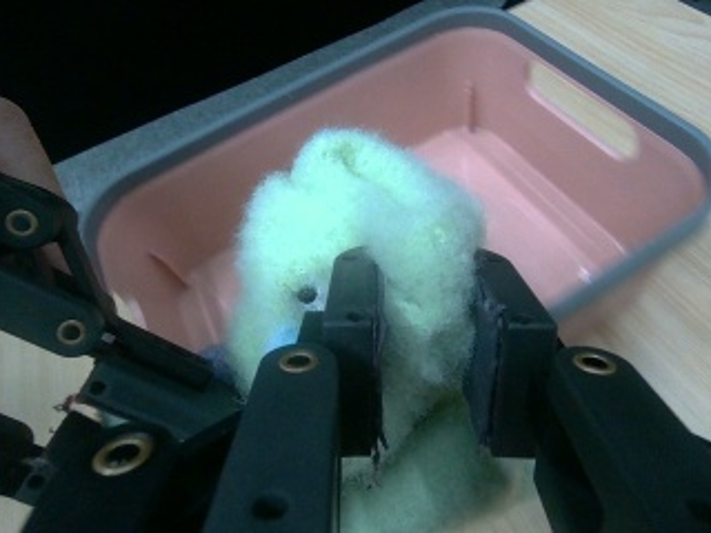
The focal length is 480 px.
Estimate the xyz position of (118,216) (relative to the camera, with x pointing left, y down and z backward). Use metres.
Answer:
(0.131, -0.028, -0.272)

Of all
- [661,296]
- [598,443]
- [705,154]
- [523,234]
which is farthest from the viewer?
[523,234]

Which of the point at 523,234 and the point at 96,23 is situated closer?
the point at 523,234

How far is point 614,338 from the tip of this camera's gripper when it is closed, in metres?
0.189

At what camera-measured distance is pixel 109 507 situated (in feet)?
0.156

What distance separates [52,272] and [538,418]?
0.096 m

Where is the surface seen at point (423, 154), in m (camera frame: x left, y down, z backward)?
(-0.049, -0.080, -0.344)

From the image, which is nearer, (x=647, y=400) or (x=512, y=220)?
(x=647, y=400)

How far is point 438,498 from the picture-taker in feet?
0.263

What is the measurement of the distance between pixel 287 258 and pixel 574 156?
24.1 cm

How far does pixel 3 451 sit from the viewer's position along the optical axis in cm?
10.6

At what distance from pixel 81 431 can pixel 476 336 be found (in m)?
0.089

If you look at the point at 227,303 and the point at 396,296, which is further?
the point at 227,303

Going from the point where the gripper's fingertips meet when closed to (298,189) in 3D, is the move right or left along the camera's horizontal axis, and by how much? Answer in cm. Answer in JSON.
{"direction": "left", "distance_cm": 2.3}

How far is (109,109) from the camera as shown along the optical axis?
50.13 inches

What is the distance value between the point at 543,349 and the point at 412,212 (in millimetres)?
35

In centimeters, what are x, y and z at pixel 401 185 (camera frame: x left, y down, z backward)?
(-0.9, -1.6, -9.5)

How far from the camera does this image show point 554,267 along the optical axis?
27.6 centimetres

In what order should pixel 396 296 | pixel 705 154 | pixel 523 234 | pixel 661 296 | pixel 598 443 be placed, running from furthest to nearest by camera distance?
1. pixel 523 234
2. pixel 661 296
3. pixel 705 154
4. pixel 396 296
5. pixel 598 443

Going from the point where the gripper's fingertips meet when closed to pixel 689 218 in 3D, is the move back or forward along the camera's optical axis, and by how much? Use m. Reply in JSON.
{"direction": "forward", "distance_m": 0.069}

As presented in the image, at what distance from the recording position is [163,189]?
0.279 m

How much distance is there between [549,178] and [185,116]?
4.094 feet

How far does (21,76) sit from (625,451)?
4.671 feet

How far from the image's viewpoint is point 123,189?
0.884 ft

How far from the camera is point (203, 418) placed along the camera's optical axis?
9.0 centimetres

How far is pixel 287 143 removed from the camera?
0.298 m

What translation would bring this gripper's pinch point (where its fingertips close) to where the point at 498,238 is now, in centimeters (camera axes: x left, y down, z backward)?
(-7.6, -2.4, -18.2)
